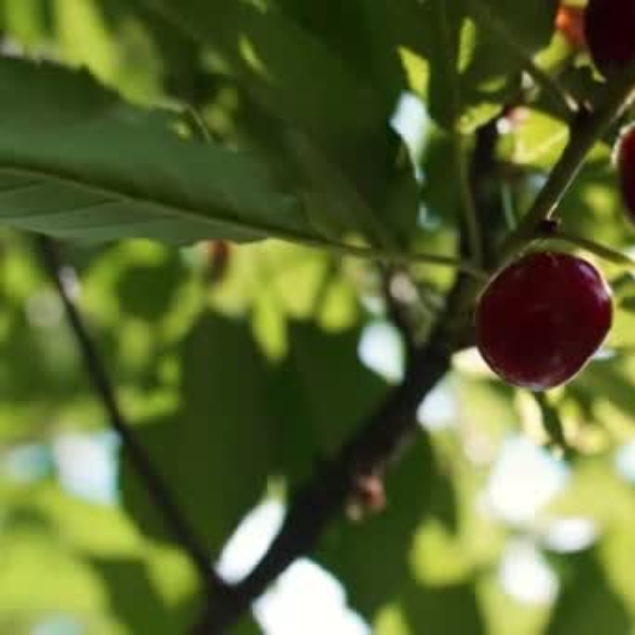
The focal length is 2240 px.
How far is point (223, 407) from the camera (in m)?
0.462
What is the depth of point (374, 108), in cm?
35.6
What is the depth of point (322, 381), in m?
0.467
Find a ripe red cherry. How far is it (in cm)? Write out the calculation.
Pixel: (543, 320)
Opposite edges: (494, 370), (591, 266)
Span in pixels = sqrt((591 - 494)**2 + (370 - 266)**2) = 142 px
Real span ~ 2.0 cm
Depth = focal length * real span / span in pixels = 2240 * 2.0 / 142 = 31.5 cm
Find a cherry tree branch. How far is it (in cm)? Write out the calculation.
Pixel: (121, 422)
Opposite edges: (36, 240), (210, 593)
Span in pixels = sqrt((210 - 36)**2 + (593 - 240)**2) = 394 px
Real span ~ 7.3 cm
Depth = focal length * real span / span in pixels = 2240 * 7.3 / 394 = 41.5 cm
